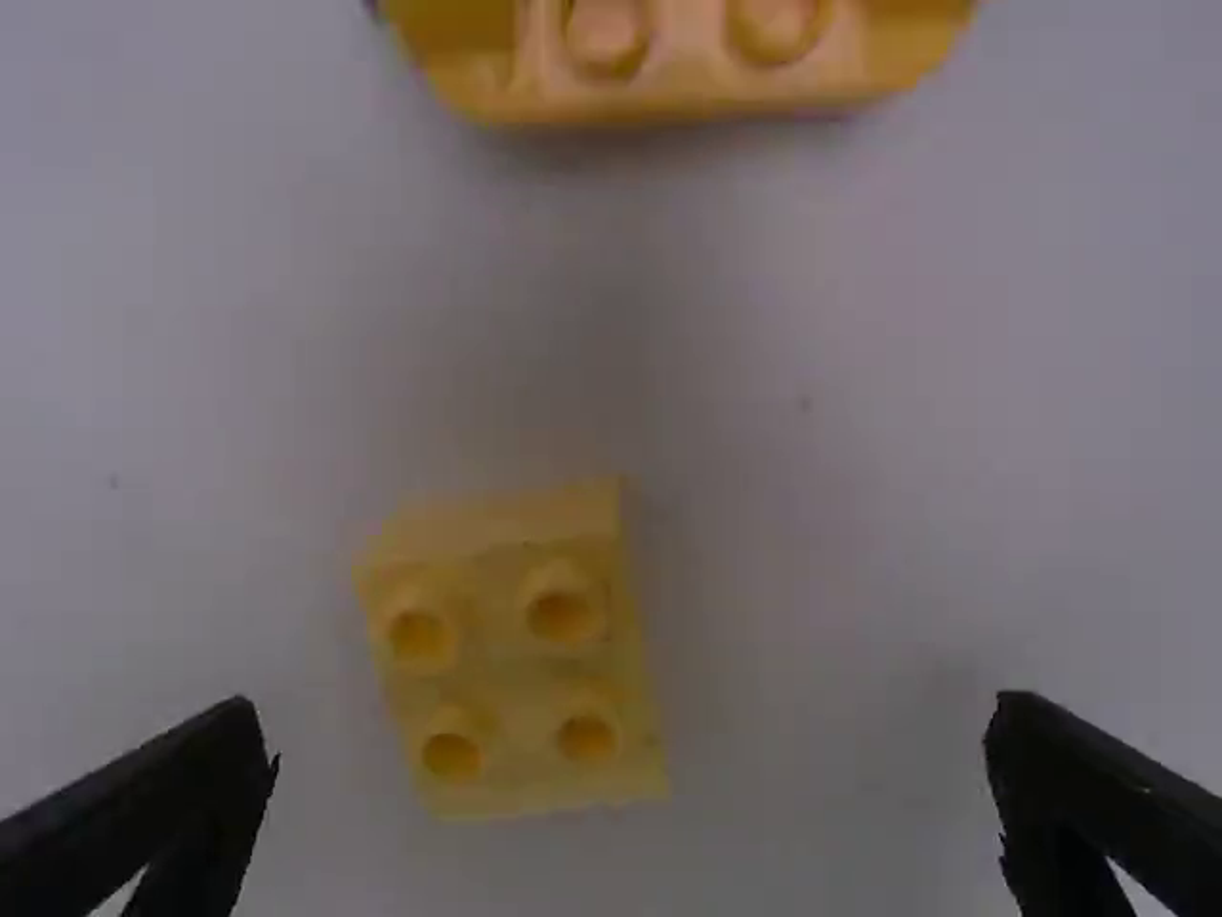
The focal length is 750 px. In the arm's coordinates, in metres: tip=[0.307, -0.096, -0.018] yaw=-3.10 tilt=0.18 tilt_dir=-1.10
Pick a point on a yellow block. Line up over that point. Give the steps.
Yellow block: pixel (520, 660)
Where the gripper would land: (631, 736)
Gap right in the picture ≈ -0.012 m
Gap up in the picture ≈ 0.013 m
Picture right, in the arm's axes = (cos(yaw), sin(yaw)) = (cos(-3.10), sin(-3.10)) = (-0.999, -0.042)
Picture up, in the arm's axes = (-sin(yaw), cos(yaw)) = (0.042, -0.999)
Move = gap right · picture right + gap up · picture up = -0.012 · (-0.999, -0.042) + 0.013 · (0.042, -0.999) = (0.013, -0.012) m
New position = tip + move = (0.307, -0.096) + (0.013, -0.012) = (0.320, -0.108) m
Distance to move = √(0.013² + (-0.012)²) = 0.018 m
Lined up to begin with (within 0.02 m)? 0.018 < 0.02, so yes
